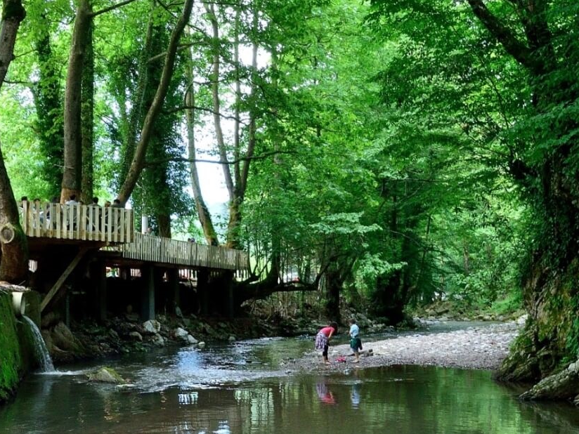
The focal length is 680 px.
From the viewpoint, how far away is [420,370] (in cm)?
1315

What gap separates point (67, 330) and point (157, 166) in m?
9.03

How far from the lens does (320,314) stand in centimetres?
2915

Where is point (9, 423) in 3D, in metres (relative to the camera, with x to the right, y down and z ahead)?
(-3.22, 2.37, 7.58)

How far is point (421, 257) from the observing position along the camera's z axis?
2743cm

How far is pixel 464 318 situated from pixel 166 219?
63.1 ft

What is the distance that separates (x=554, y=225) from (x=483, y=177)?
2.56m

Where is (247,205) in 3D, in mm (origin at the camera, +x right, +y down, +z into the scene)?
(-1572, -428, 24981)

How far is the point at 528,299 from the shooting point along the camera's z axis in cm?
1164

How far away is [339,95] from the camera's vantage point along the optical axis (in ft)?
76.8

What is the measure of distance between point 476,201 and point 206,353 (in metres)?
7.88

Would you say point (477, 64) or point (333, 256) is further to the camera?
point (333, 256)

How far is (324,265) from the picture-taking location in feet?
86.5

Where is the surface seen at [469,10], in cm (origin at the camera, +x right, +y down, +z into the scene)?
(287, -332, 1106)

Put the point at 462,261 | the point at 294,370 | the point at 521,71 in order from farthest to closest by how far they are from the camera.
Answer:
the point at 462,261 → the point at 294,370 → the point at 521,71

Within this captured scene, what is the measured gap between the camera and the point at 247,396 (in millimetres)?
9736

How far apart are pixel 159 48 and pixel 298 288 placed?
10878 millimetres

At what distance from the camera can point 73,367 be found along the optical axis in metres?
13.7

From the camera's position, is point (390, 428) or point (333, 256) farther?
point (333, 256)

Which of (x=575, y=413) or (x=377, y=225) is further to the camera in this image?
(x=377, y=225)

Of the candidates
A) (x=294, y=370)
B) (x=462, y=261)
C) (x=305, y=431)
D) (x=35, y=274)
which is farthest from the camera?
(x=462, y=261)

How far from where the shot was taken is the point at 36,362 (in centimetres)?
1250

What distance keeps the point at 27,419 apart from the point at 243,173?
17319mm
